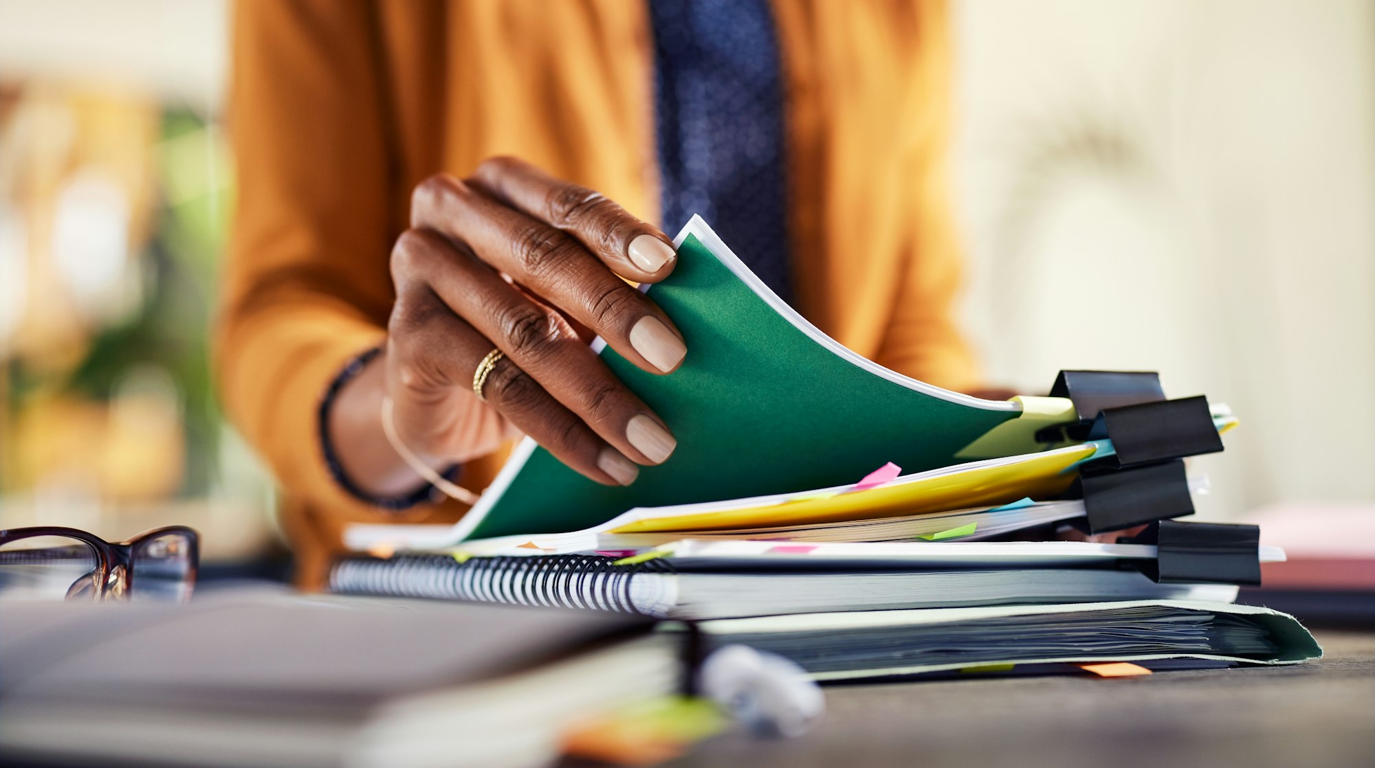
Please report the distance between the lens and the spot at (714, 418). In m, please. That's 0.38 metres.
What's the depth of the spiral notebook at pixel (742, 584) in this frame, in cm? I'd say 32 centimetres.
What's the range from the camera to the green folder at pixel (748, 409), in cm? 37 centimetres or so.
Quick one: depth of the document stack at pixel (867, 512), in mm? 362 millimetres, roughly.
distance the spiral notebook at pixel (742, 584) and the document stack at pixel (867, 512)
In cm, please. It's about 6 centimetres.
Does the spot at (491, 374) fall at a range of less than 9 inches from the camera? no
